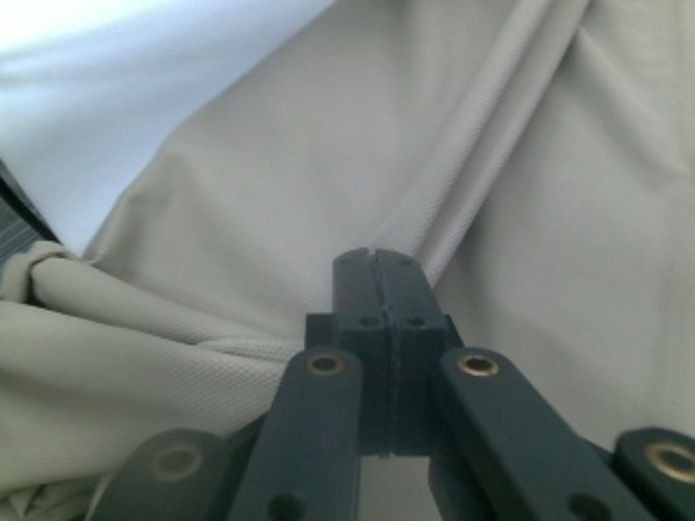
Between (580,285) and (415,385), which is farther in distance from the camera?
(580,285)

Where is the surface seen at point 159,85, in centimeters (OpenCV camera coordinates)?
(-9.9, -9.2, 24.3)

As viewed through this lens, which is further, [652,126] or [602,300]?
[652,126]

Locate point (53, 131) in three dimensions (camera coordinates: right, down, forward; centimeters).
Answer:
(-14.8, -6.5, 23.0)

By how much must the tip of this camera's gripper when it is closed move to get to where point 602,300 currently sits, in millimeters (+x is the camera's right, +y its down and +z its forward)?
(73, 6, 33)

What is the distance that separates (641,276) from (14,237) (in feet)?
4.561

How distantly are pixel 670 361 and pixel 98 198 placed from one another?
21.2cm

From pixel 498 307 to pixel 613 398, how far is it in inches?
1.70

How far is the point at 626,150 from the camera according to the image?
0.183m

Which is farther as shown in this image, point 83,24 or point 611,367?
point 83,24

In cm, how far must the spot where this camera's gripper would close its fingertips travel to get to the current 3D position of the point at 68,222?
14.9

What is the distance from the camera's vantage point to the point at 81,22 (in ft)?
0.951

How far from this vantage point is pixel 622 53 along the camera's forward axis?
0.208 metres

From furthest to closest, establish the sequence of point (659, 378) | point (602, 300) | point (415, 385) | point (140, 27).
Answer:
point (140, 27) → point (602, 300) → point (659, 378) → point (415, 385)

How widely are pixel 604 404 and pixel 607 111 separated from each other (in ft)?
0.421

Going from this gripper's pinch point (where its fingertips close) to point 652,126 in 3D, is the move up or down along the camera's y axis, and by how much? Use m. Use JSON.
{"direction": "up", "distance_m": 0.058}

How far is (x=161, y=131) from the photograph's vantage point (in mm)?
222

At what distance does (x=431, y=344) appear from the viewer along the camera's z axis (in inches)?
3.13

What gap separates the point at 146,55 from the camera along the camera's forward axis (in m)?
0.261

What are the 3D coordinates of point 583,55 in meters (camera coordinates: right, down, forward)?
(0.101, -0.088, 0.205)

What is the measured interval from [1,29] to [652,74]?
37.2 centimetres

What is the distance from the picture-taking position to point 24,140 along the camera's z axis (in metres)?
0.228

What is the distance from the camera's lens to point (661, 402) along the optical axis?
0.113 meters

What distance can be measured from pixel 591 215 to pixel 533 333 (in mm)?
56

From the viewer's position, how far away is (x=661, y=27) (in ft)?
0.706

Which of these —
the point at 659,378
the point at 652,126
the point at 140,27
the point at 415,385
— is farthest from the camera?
the point at 140,27

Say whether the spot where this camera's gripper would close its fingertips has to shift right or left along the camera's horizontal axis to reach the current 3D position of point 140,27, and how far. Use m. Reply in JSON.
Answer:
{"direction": "left", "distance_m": 0.130}
